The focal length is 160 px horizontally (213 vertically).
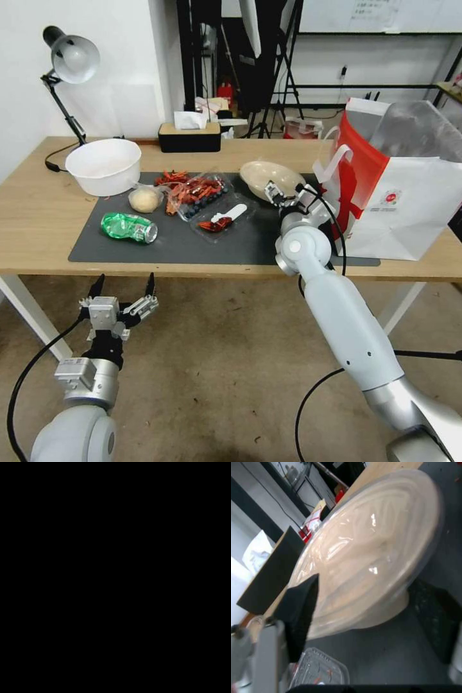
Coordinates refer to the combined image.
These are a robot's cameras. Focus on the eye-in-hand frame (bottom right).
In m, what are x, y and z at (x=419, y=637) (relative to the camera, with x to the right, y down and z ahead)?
(0.068, 0.042, 0.141)

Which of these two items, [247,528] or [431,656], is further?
[247,528]

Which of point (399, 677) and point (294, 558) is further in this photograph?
point (294, 558)

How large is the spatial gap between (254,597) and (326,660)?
1.233ft

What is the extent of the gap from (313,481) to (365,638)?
5.714ft

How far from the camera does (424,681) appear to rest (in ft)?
0.403

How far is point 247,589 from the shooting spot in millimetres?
462

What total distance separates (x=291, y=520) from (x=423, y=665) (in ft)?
3.086

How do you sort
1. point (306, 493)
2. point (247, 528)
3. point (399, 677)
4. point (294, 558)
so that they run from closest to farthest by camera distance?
point (399, 677) < point (294, 558) < point (247, 528) < point (306, 493)

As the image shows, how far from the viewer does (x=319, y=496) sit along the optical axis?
160.5cm

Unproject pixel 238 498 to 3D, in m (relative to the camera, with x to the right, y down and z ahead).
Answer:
(-0.404, -0.222, 0.586)

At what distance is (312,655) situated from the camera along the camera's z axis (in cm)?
23.0

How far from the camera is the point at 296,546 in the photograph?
0.476 m

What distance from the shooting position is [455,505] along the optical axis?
17.7 cm

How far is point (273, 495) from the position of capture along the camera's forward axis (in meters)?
0.885

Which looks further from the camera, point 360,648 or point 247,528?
point 247,528

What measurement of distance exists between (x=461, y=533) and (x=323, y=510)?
3.144 feet

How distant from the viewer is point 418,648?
0.138m

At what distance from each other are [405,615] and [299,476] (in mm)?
1558

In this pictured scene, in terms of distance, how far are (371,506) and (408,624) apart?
11.5 cm

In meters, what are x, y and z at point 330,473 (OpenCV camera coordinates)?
(-0.217, -1.089, 2.165)

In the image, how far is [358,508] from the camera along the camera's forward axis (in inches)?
8.21

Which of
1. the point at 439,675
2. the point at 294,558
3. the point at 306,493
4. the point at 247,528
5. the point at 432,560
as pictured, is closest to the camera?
the point at 439,675
